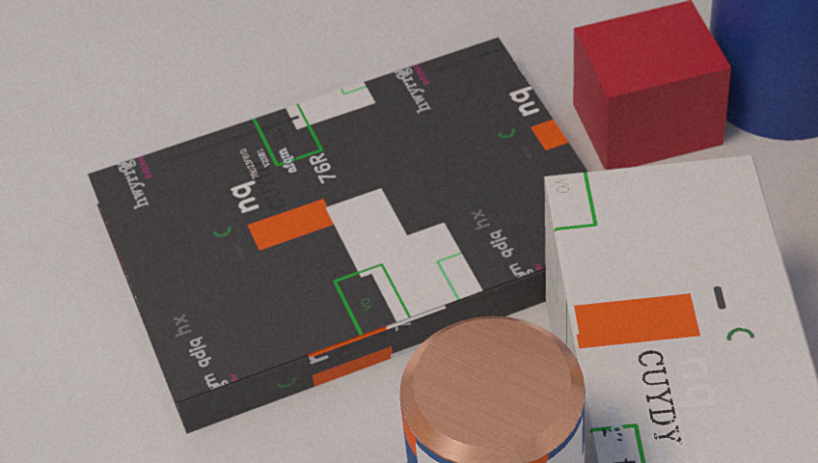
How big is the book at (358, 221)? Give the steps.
Real span ~ 18.6 cm
Opposite edges: (136, 304), (569, 144)
Span in the image = sqrt((569 - 136)**2 + (304 - 144)**2) = 462 px
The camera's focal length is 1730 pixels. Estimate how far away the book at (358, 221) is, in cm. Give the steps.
Distance = focal length * real span / span in the image = 1730 * 18.6 / 462 = 69.6 cm
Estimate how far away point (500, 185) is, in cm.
69.4
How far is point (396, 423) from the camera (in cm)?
64.6
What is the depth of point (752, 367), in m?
0.561
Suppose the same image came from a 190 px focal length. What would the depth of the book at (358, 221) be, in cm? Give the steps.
Distance = focal length * real span / span in the image = 190 * 18.6 / 462 = 7.6 cm
